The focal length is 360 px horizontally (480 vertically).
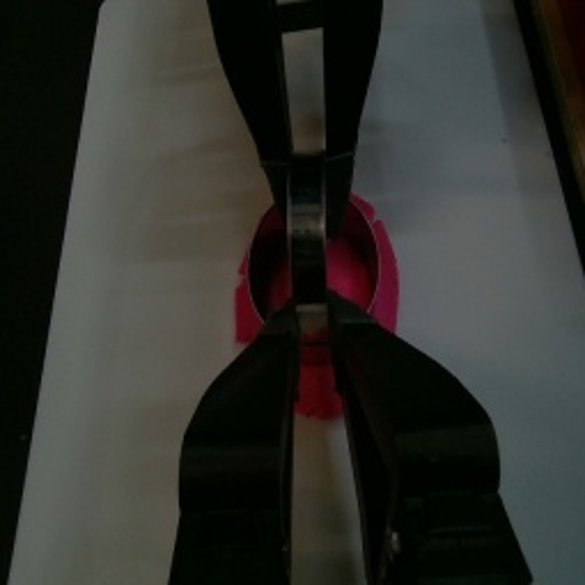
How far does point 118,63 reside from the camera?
0.725ft

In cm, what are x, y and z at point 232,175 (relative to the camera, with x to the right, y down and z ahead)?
(-3.3, -4.9, 19.9)

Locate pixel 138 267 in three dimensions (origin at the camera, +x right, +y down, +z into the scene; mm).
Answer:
(-82, -10, 190)

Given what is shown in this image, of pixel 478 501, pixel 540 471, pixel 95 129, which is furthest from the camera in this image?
pixel 95 129

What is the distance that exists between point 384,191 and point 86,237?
0.537 ft

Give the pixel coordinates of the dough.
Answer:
(381, 276)

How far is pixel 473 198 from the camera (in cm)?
18.3

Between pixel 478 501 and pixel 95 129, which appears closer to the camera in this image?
pixel 478 501

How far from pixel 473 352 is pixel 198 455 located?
0.141 m

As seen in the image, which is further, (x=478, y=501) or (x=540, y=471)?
(x=540, y=471)

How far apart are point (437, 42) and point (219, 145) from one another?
0.133 metres

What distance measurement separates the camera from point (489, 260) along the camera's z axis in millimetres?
175

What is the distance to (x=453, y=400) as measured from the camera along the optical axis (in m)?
0.079

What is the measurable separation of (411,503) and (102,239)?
0.610 ft

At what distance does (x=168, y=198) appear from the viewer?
0.649ft

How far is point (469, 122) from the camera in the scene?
193 millimetres

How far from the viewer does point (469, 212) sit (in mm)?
182

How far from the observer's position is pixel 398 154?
194 mm
